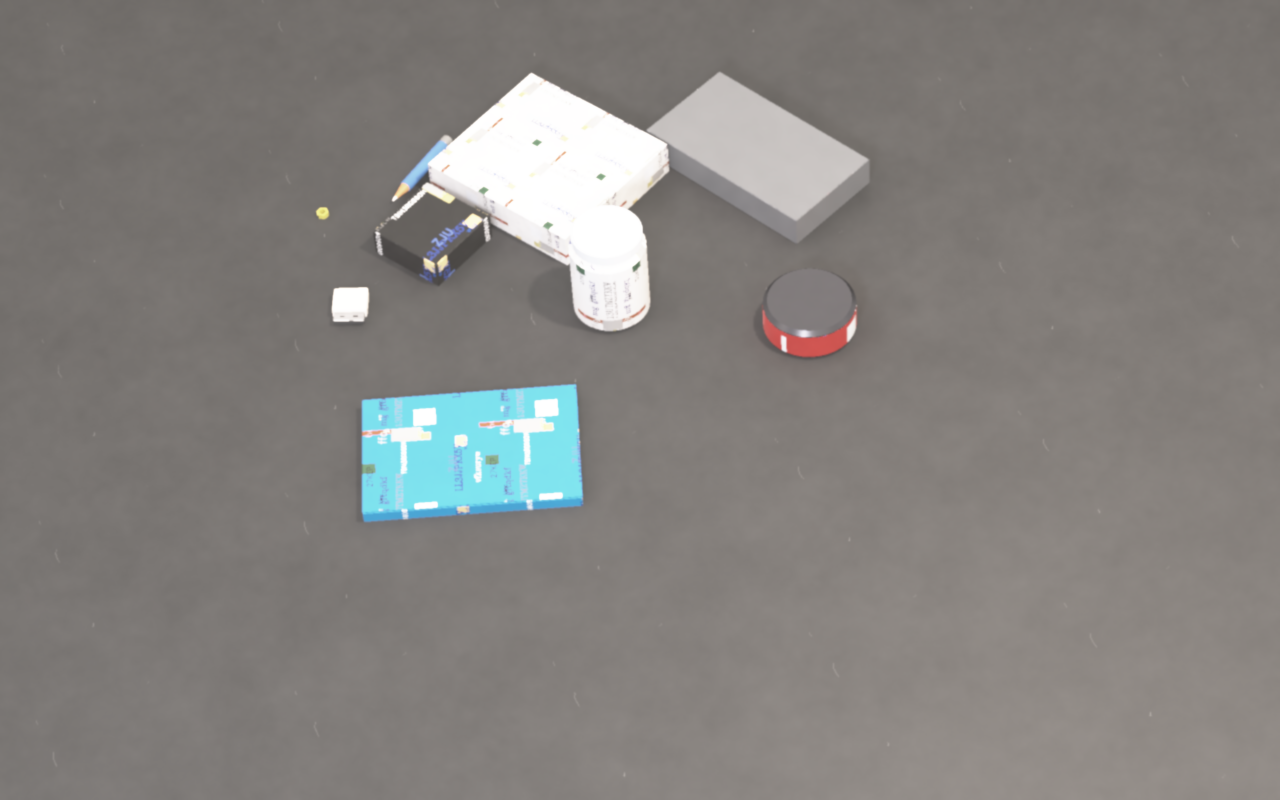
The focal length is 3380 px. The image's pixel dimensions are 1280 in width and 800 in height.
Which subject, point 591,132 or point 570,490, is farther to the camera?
point 591,132

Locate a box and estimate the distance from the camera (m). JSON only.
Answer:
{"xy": [547, 164], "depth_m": 3.186}

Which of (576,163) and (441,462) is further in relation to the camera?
(576,163)

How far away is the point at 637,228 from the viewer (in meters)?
3.034

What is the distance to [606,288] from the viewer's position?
3041 mm

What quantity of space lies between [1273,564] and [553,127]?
814mm

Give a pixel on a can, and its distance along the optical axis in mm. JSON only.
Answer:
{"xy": [809, 312], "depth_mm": 3047}

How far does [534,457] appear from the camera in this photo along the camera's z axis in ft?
9.777

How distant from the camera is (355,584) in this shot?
291.1 cm

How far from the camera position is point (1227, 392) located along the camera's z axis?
3.006m

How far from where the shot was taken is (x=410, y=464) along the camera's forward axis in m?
2.982

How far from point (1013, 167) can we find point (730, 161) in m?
0.270

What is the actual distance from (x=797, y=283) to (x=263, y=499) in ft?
1.710

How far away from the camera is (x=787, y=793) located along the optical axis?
9.009ft

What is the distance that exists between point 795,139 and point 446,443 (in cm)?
47.3

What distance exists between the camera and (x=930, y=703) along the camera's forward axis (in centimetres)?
279.8

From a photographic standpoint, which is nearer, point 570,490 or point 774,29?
point 570,490

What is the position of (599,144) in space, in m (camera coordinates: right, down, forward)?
(-0.038, -0.242, 3.200)

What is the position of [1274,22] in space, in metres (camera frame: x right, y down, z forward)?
(0.623, -0.371, 3.320)
